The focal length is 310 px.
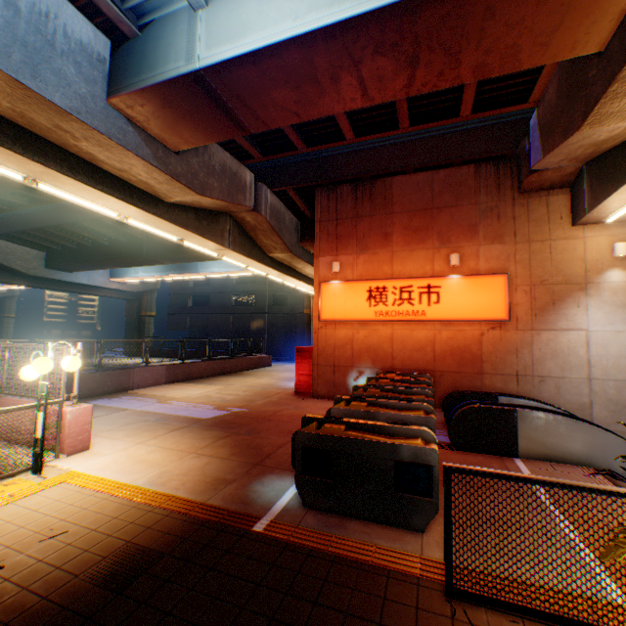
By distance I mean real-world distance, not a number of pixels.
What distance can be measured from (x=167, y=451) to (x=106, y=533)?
2.78 meters

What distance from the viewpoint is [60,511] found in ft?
14.1

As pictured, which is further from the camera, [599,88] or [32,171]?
[32,171]

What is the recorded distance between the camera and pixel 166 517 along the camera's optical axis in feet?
13.7

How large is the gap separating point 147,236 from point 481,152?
20.2 metres

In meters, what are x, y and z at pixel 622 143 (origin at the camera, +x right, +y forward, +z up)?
(7.38, 7.46, 4.05)

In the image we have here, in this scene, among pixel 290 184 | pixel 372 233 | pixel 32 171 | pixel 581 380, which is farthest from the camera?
pixel 290 184

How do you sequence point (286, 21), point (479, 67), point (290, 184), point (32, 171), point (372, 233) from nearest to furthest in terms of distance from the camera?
1. point (286, 21)
2. point (479, 67)
3. point (32, 171)
4. point (372, 233)
5. point (290, 184)

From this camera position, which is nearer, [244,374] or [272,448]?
[272,448]

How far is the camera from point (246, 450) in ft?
22.0

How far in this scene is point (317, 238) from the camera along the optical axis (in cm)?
1330

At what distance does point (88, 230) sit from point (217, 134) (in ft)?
58.8

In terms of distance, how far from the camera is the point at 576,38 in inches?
213

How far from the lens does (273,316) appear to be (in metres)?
42.4

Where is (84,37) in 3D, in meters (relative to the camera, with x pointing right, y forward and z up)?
(-4.78, 6.55, 5.76)

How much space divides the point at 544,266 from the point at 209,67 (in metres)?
11.1

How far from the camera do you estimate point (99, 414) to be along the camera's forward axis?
9.46 m

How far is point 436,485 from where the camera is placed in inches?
156

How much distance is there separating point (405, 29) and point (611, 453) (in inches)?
340

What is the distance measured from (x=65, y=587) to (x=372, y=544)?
10.4ft

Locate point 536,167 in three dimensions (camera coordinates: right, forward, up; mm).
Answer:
(6705, 9391, 4358)

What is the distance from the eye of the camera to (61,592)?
2.95 meters

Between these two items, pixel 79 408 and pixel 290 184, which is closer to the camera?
pixel 79 408
